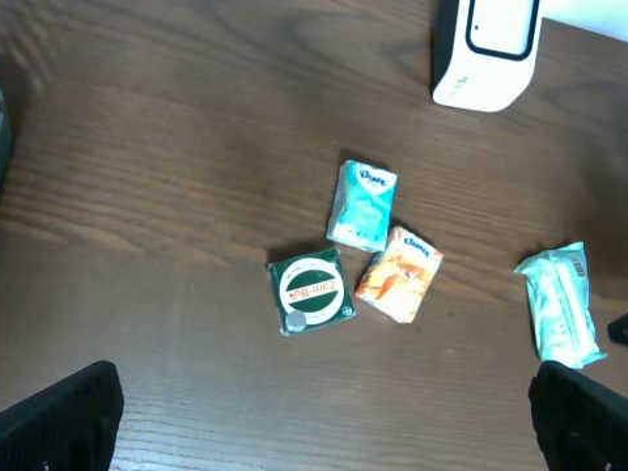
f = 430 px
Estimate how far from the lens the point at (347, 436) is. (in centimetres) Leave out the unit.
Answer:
36.8
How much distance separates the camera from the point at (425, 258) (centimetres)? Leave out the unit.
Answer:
38.3
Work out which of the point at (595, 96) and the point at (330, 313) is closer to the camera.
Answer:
point at (330, 313)
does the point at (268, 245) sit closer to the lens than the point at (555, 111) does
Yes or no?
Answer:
yes
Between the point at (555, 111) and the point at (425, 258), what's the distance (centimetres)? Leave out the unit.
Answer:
26.2
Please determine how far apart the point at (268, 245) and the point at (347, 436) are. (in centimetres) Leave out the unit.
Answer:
18.1
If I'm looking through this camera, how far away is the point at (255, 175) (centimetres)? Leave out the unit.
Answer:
39.7
